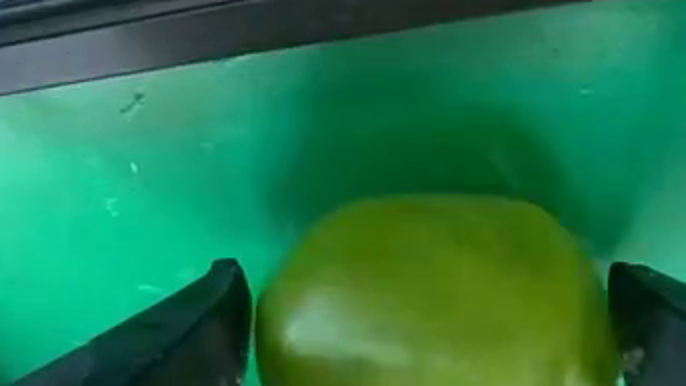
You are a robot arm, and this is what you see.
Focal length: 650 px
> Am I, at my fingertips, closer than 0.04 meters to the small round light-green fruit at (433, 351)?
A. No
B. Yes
B
